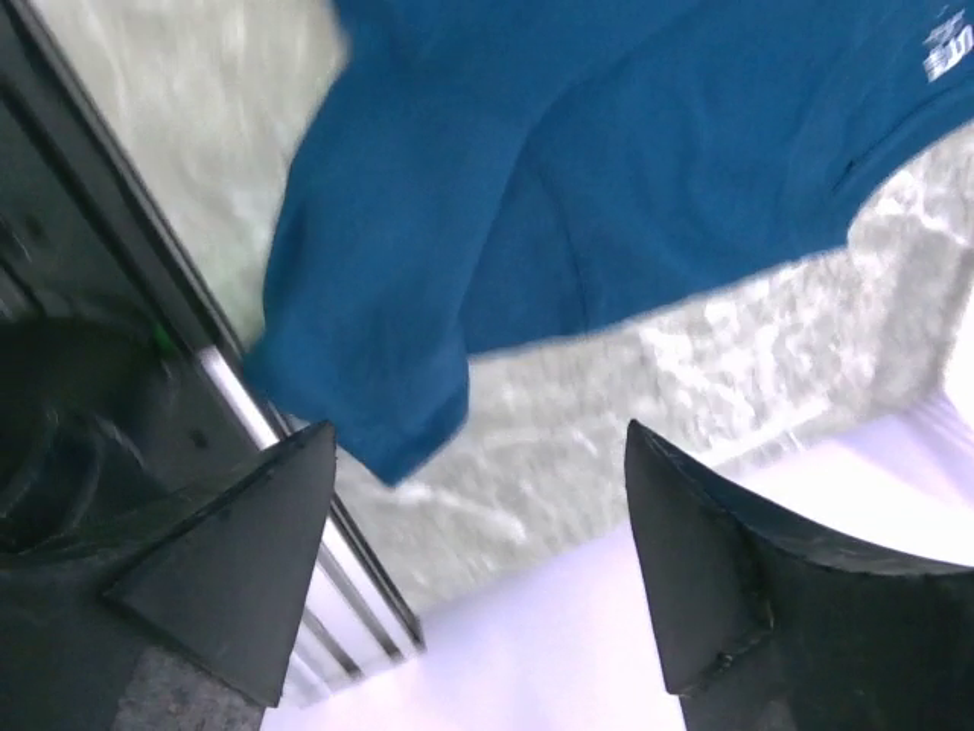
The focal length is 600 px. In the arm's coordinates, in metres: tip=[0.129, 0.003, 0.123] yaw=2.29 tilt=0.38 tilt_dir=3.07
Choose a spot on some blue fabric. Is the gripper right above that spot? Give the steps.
Blue fabric: at (519, 174)
Where the gripper would land: (419, 276)
Offset right in the picture ≈ 0.044 m
Offset up in the picture ≈ 0.029 m
Picture right, in the arm's axes = (cos(yaw), sin(yaw)) = (cos(2.29), sin(2.29)) = (-0.659, 0.752)
Picture up, in the arm's axes = (-sin(yaw), cos(yaw)) = (-0.752, -0.659)
Move = offset right · picture right + offset up · picture up = 0.044 · (-0.659, 0.752) + 0.029 · (-0.752, -0.659) = (-0.051, 0.014) m
Target = tip + move = (0.129, 0.003) + (-0.051, 0.014) = (0.078, 0.017) m
Length of the move = √((-0.051)² + 0.014²) = 0.053 m
Lined up (within 0.02 m)? 0.053 ≥ 0.02, so no
